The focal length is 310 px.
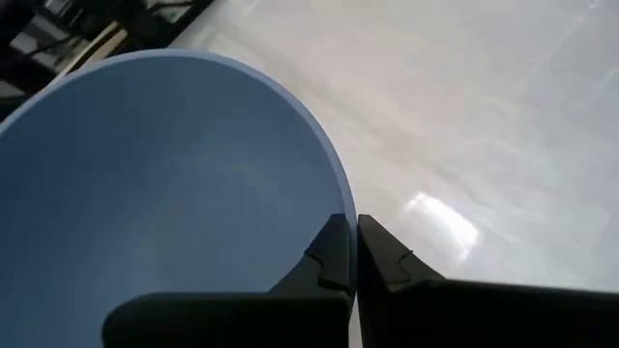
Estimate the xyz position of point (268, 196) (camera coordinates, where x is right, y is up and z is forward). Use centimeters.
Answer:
(-2.0, -1.0, 14.4)

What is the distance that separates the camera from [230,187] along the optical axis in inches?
5.87

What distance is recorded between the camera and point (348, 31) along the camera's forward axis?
41.4 centimetres

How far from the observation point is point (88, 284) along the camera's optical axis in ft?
0.458

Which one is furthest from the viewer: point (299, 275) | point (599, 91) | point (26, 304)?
point (599, 91)

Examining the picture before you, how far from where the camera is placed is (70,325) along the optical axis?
0.131 m

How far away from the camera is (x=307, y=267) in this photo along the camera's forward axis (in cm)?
6.7

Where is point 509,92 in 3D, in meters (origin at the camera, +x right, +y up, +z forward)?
(0.198, 0.083, 0.308)

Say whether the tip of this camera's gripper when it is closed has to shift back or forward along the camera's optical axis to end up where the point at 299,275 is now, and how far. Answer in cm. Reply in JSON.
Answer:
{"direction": "back", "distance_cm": 4.6}

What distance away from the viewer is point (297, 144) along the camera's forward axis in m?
0.130

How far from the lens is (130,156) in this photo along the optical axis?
5.75 inches

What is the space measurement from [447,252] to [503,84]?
181mm

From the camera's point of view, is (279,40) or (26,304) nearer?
(26,304)

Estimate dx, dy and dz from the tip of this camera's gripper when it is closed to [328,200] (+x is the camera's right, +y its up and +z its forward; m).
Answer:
(-0.004, 0.008, 0.017)

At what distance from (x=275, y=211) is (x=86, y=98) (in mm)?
92

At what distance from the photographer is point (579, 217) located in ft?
0.818

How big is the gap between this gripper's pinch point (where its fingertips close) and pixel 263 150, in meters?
0.054

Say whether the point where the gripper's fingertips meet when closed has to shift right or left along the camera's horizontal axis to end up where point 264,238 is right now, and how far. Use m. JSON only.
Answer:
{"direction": "left", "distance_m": 0.032}

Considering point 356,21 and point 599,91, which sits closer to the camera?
point 599,91

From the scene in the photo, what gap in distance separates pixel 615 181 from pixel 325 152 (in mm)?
279

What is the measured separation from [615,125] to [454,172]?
13.5 centimetres

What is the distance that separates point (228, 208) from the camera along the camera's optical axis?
14.9 cm

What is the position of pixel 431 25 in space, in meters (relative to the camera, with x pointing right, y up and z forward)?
(0.145, 0.180, 0.371)

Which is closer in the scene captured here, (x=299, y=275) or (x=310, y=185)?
(x=299, y=275)

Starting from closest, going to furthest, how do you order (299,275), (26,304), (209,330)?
(209,330), (299,275), (26,304)

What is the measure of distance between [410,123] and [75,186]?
294 mm
